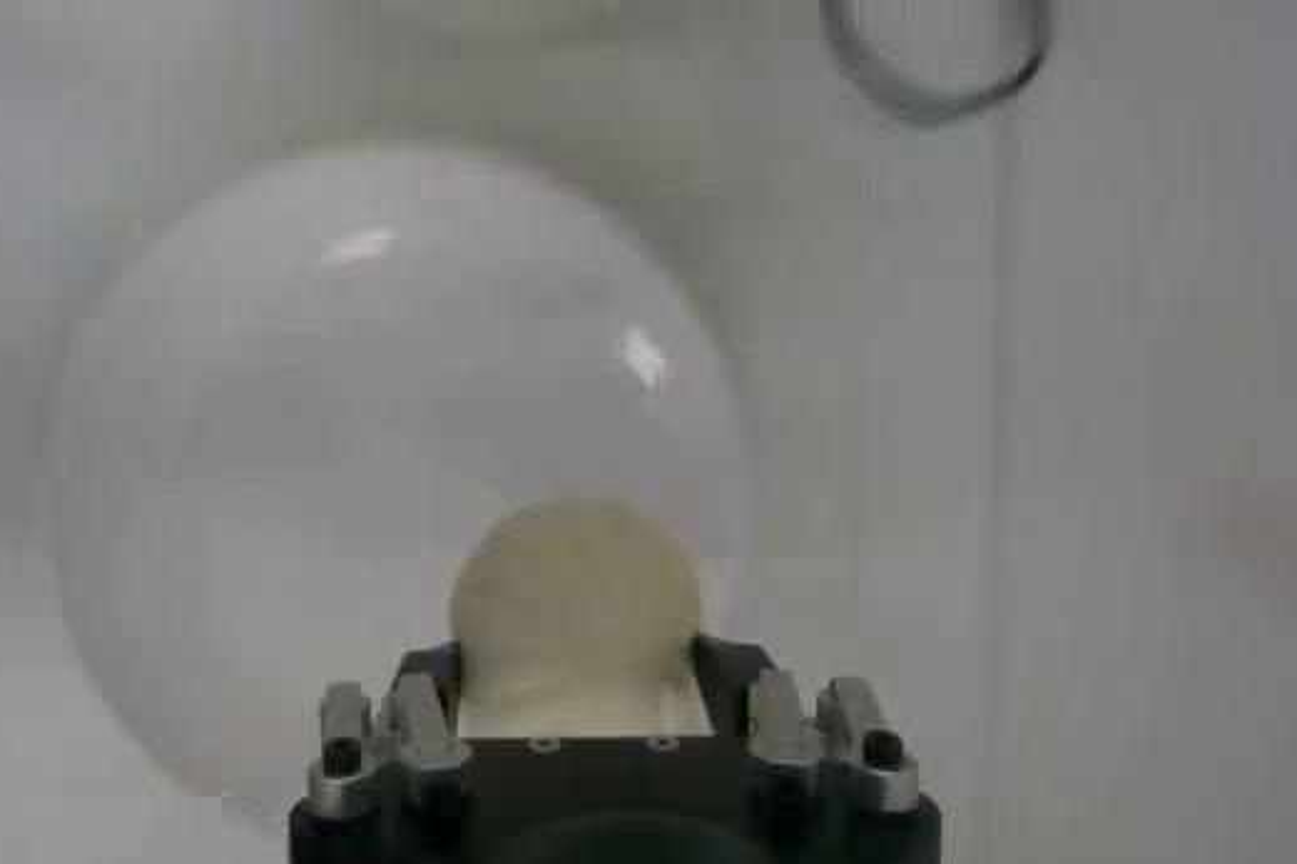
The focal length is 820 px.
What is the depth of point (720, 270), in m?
0.425
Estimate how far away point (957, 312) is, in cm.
46.9
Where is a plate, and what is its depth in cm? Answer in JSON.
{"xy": [242, 399], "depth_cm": 35.4}
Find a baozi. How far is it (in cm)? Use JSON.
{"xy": [573, 606], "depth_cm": 22.0}
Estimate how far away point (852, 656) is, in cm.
45.7
